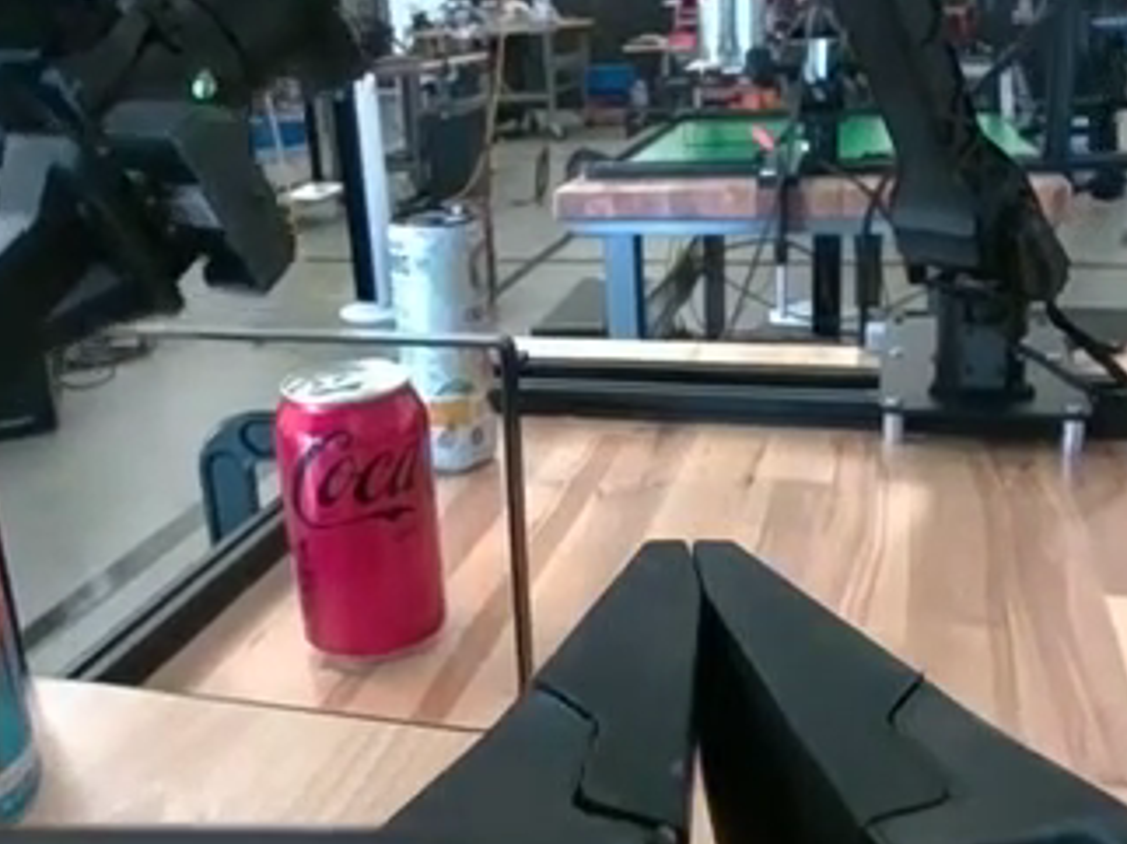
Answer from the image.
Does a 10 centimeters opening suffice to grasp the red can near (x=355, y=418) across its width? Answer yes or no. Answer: Yes
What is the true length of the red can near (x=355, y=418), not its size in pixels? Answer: 12.7 centimeters
